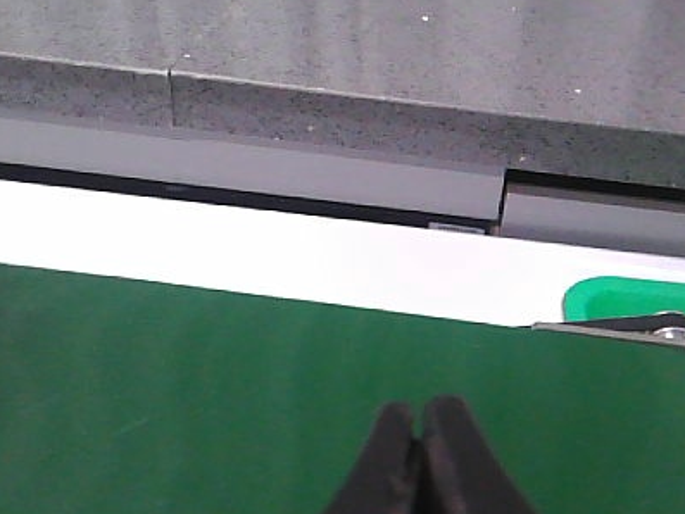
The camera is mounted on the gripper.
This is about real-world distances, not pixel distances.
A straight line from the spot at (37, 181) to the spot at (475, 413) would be four hundred seven millimetres long.
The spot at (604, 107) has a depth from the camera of five hundred forty-three millimetres.
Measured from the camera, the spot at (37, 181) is six hundred twenty-five millimetres away.
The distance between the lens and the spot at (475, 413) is three hundred forty-two millimetres.
